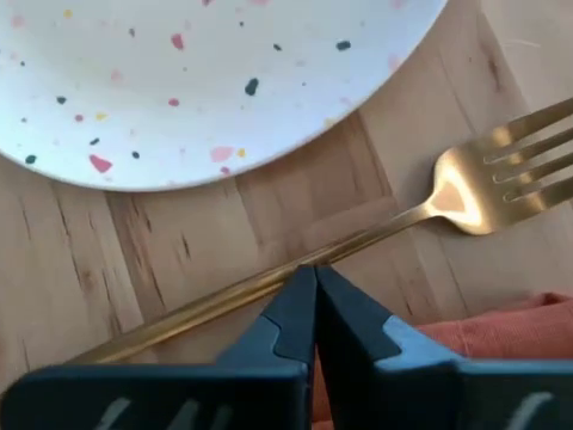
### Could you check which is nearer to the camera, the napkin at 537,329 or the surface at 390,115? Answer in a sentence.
The napkin at 537,329 is closest.

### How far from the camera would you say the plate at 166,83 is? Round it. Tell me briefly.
13 centimeters.

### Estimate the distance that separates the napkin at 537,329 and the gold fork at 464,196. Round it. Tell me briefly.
Close to 4 centimeters.

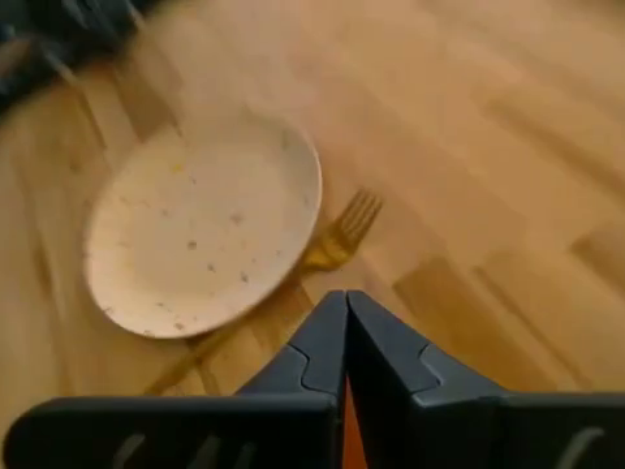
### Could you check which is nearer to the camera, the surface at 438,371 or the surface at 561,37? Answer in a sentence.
The surface at 438,371 is closest.

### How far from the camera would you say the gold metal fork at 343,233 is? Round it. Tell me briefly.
30 centimeters.

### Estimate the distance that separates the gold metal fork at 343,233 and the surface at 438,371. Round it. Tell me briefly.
Close to 23 centimeters.

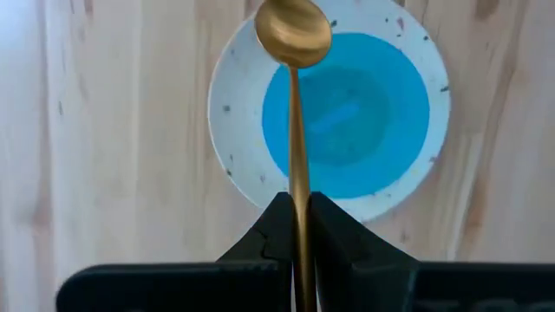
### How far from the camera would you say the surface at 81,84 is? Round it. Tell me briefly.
24 centimeters.

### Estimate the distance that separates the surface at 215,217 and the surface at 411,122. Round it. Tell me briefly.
Close to 19 centimeters.

